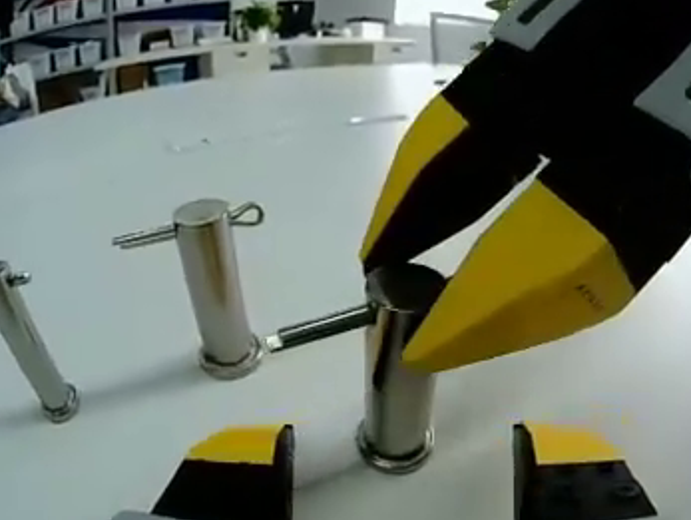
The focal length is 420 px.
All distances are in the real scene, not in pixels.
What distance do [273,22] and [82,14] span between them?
277.4cm

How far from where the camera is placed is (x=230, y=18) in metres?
4.323

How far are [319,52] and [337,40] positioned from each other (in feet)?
2.671

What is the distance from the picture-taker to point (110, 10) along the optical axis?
3.621 metres

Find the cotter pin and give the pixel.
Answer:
(315, 327)

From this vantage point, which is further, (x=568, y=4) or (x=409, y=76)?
(x=409, y=76)

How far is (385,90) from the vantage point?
705 mm

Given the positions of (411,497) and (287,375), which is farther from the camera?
(287,375)

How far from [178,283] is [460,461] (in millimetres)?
160

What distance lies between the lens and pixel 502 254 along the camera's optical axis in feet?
0.239

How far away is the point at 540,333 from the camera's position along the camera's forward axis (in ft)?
0.231

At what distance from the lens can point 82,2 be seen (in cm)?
347.4

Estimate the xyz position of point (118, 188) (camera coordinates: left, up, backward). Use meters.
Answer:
(0.199, 0.059, -0.325)

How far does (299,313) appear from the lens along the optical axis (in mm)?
190

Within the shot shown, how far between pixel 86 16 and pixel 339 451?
536.2 centimetres

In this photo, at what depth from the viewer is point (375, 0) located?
13.784ft

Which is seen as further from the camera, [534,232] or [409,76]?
[409,76]

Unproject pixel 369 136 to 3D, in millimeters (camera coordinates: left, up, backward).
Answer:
(-24, 132, -438)
